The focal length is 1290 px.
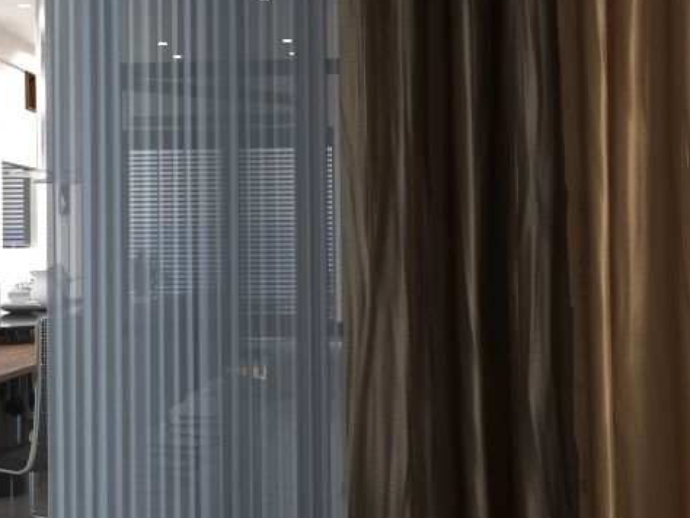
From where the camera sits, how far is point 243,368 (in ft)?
7.48

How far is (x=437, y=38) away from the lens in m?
2.17

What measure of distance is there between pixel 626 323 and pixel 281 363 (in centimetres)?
59

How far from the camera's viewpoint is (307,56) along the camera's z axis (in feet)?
7.36

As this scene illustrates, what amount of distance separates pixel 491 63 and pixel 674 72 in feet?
0.98

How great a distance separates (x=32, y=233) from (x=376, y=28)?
11.6 m

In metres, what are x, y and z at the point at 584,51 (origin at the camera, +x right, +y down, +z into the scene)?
(0.39, -0.34, 2.14)

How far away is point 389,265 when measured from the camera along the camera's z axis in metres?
2.11

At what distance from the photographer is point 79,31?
2.29m

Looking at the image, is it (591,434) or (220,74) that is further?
(220,74)

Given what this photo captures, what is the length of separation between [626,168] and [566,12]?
0.93 ft

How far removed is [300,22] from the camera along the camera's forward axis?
7.45ft

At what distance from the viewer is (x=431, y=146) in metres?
2.17

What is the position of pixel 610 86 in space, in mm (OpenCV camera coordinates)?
(442, -289, 2185)

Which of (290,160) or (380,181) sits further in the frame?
(290,160)

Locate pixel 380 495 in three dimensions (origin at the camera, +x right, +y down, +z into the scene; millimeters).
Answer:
(56, 379, 2082)

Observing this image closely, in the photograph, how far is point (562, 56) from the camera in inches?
86.7

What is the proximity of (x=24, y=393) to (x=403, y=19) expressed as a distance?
187 inches

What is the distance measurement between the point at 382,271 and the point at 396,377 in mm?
174

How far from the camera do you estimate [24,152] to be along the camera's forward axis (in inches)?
501

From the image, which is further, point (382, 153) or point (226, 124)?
point (226, 124)
